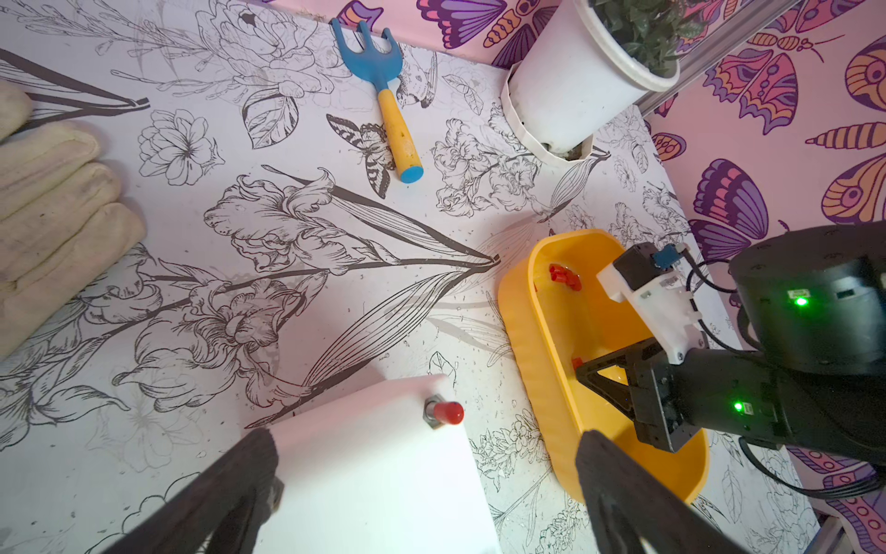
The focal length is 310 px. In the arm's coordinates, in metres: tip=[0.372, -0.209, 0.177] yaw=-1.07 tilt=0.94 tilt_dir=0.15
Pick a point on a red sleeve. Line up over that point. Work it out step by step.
Red sleeve: at (443, 412)
Spot straight below the gripper: (376, 436)
Gap right in the image ≈ 0.027 m
Gap up in the image ≈ 0.009 m
Image right, in the arm's axes = (cos(yaw), sin(yaw)) = (cos(-1.07), sin(-1.07)) = (0.480, -0.877)
Image up, in the arm's axes = (-sin(yaw), cos(yaw)) = (0.877, 0.480)
Move = gap right * image right + gap up * image up = 0.027 * (0.480, -0.877) + 0.009 * (0.877, 0.480) = (0.021, -0.019) m
Target = tip + move = (0.372, -0.209) + (0.021, -0.019) = (0.393, -0.228) m
Length of the move = sqrt(0.021^2 + (-0.019)^2) = 0.028 m
Lined up before the move (within 0.02 m)? 0.028 >= 0.02, so no
